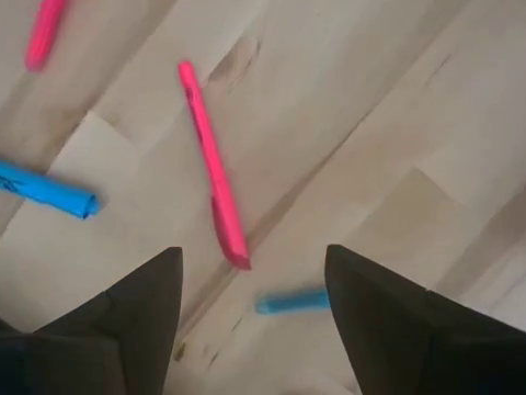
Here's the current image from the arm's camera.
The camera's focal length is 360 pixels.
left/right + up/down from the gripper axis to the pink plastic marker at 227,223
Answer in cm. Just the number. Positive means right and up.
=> -0.7, -3.9
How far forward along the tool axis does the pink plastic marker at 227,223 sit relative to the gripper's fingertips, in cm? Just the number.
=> 11.5
